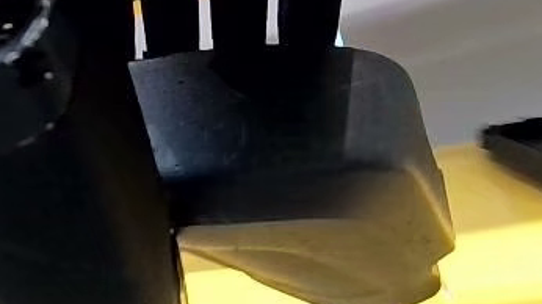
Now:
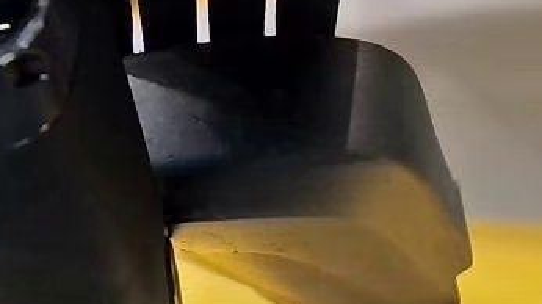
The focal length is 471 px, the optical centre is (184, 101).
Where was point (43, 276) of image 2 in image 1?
on the gripper
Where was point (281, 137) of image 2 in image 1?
on the gripper
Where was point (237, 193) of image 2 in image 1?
moved
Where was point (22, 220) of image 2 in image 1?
on the gripper
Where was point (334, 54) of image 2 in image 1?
on the gripper
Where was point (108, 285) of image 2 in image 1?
on the gripper
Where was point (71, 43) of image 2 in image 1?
on the gripper
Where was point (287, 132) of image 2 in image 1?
on the gripper
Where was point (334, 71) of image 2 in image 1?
on the gripper
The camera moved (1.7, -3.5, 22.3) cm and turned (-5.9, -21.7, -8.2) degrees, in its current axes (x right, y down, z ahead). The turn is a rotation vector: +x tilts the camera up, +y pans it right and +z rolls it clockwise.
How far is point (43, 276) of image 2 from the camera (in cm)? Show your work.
Match in image 1: it moves with the camera, so can't triangulate
Depth by eye ≈ 7.0 cm
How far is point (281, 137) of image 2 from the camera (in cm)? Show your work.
Match in image 1: it moves with the camera, so can't triangulate
Depth by eye ≈ 8.9 cm
